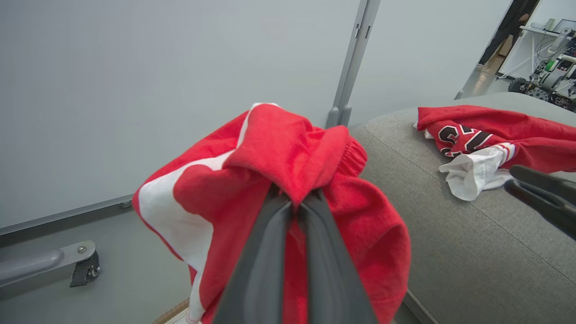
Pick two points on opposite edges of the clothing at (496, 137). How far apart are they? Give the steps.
Real span ≈ 12.3 cm
Edges: (496, 110), (496, 187)
Span in the image = 187 - 110 = 77 px
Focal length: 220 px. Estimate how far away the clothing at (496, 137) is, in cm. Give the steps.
Depth = focal length × real span / span in the image = 220 × 12.3 / 77 = 35.1 cm
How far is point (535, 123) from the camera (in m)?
0.310
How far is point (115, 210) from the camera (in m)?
0.591
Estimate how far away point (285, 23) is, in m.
0.510
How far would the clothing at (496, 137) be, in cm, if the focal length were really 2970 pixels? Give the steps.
Depth = focal length × real span / span in the image = 2970 × 12.3 / 77 = 474.4 cm
